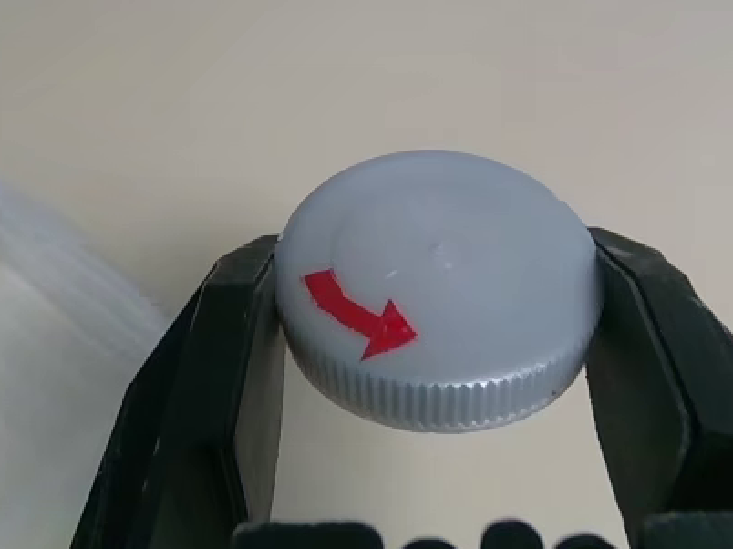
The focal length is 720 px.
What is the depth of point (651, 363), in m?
0.094
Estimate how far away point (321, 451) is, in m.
0.255
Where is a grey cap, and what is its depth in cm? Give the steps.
Pixel: (438, 287)
Opposite edges: (276, 299), (598, 285)
Apparent size = √((598 − 276)² + (299 − 285)²) = 322 px
Physical size ≈ 5.0 cm
Distance from the camera = focal length × physical size / apparent size = 720 × 5.0 / 322 = 11.2 cm
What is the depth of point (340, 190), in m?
0.123
